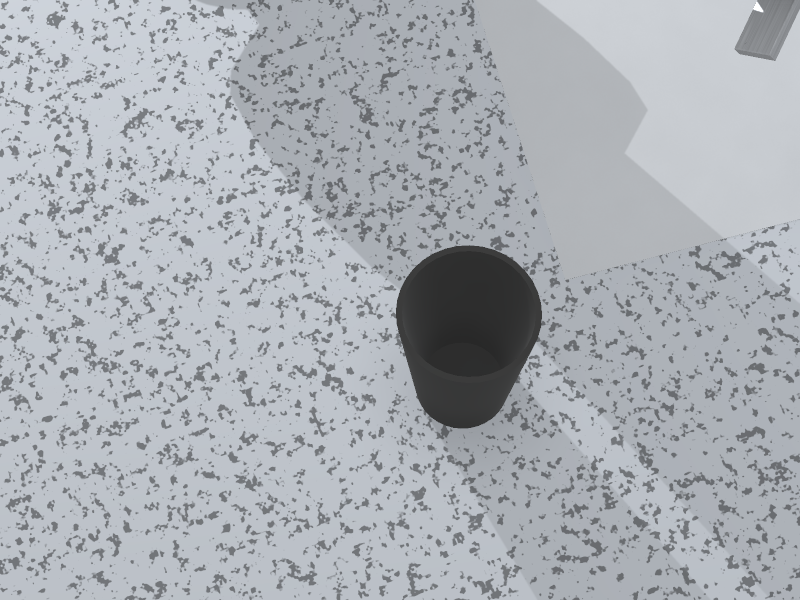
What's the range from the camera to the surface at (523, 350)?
107.7 cm.
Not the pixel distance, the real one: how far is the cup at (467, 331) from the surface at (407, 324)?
7.5 cm.
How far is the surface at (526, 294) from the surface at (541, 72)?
19.5 cm.
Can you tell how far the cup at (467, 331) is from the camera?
114.4 cm.
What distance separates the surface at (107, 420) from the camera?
114.6 cm.
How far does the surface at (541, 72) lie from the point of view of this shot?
121.5 cm.
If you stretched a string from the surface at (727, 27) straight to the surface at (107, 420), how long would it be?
40.2 cm.
